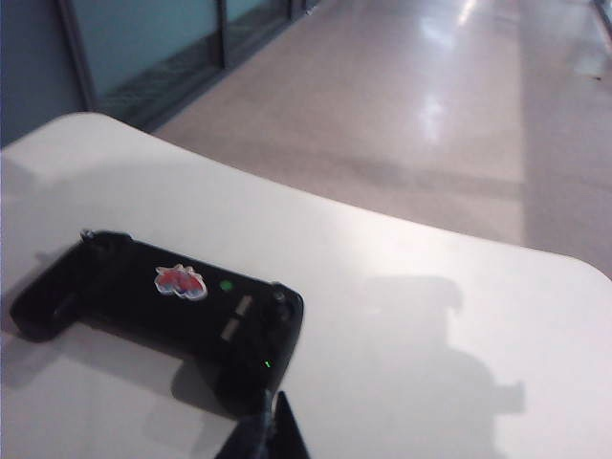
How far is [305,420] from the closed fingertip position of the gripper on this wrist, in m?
0.257

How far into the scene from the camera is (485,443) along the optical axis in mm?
327

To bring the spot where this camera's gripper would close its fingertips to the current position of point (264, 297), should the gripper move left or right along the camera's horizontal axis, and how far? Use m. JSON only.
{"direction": "left", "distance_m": 0.030}

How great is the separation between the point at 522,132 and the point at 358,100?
32.86 inches

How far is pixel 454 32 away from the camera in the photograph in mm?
3192

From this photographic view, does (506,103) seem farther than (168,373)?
Yes

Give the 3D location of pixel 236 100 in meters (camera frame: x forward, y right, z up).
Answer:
(2.161, -0.371, 0.631)

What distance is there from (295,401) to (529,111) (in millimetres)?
2461

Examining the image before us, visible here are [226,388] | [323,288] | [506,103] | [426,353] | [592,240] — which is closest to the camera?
[226,388]

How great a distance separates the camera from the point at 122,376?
34.1cm

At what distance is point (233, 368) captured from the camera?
12.33 inches

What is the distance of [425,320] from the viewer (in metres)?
0.405

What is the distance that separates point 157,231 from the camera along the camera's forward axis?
45.9cm

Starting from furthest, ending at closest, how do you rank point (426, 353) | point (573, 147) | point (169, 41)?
point (573, 147) > point (169, 41) > point (426, 353)

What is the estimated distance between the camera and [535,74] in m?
2.756

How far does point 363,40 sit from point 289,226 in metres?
2.769

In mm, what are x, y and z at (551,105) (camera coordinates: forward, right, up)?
(2441, 1338, 684)

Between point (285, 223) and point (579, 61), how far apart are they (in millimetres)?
3309

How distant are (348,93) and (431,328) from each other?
6.905 feet

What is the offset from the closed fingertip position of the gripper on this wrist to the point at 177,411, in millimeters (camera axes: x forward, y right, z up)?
(229, -91, -99)

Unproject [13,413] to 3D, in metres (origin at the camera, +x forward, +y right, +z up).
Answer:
(0.313, -0.215, -0.134)

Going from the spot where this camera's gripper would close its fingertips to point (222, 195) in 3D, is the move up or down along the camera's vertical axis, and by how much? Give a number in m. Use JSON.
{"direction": "up", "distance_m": 0.076}

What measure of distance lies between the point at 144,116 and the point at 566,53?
2.904 m

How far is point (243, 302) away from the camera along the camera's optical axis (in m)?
0.367

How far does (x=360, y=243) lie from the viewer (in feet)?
1.557

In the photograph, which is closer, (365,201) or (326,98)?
(365,201)

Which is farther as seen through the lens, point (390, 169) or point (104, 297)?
point (390, 169)
